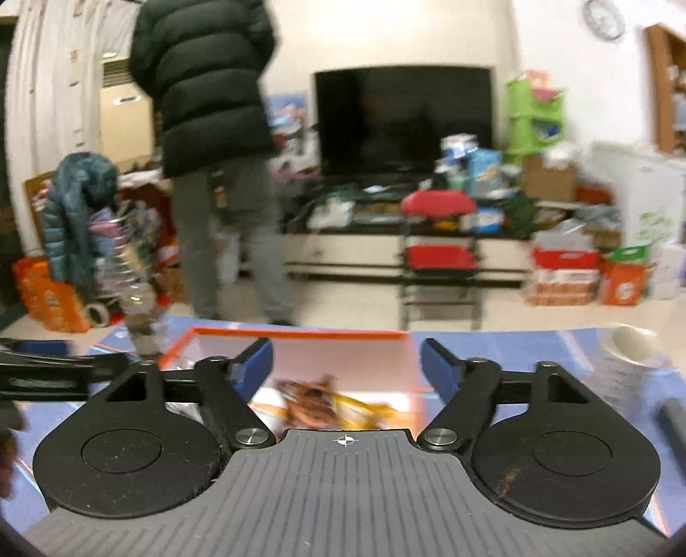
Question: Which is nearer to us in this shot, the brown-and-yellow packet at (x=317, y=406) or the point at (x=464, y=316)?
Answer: The brown-and-yellow packet at (x=317, y=406).

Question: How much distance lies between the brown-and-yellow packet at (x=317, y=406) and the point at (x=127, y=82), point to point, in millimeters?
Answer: 2658 millimeters.

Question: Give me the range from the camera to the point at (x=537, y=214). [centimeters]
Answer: 129.4 centimeters.

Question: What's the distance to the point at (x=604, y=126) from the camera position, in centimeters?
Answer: 146.9 centimeters.

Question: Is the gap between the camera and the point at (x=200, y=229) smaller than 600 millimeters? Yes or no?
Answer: No.

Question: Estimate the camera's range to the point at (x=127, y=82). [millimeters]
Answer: 1670 millimeters.

